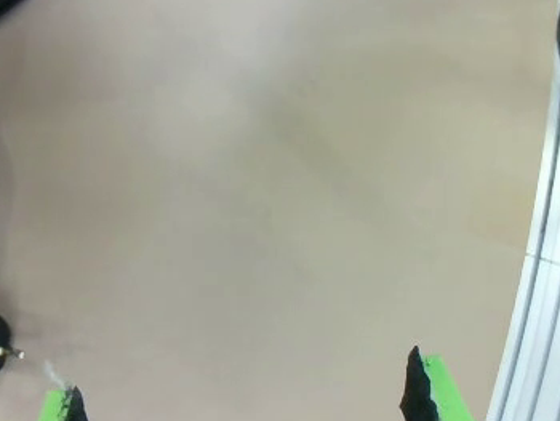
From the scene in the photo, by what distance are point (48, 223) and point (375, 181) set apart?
0.637ft

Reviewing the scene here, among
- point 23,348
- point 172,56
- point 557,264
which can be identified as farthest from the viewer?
point 557,264

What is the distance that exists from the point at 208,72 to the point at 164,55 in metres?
0.031

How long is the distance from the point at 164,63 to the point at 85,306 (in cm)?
15.3

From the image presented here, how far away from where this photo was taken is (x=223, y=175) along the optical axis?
0.334 m

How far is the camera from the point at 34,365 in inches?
12.26

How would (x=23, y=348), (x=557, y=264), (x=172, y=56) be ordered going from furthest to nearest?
(x=557, y=264)
(x=172, y=56)
(x=23, y=348)

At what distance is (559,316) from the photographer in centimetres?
47.6

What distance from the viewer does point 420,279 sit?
1.081 feet

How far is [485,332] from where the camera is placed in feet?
1.071

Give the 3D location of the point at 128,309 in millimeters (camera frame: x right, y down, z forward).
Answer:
(-86, 56, 319)

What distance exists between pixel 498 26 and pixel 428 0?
0.166 ft

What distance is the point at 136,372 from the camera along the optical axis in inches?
12.36

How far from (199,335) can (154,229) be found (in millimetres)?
65

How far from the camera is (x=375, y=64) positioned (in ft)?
1.143

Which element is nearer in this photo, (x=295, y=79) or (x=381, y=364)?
(x=381, y=364)

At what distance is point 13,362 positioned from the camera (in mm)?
311

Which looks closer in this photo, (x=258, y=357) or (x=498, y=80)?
(x=258, y=357)

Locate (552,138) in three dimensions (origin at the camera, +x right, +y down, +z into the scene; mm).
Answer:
(256, -70, 502)

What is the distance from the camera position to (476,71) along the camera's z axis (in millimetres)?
352

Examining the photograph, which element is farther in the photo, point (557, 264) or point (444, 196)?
point (557, 264)

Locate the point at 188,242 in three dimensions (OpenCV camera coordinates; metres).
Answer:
(-0.052, 0.018, 0.327)

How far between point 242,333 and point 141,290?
0.062 metres
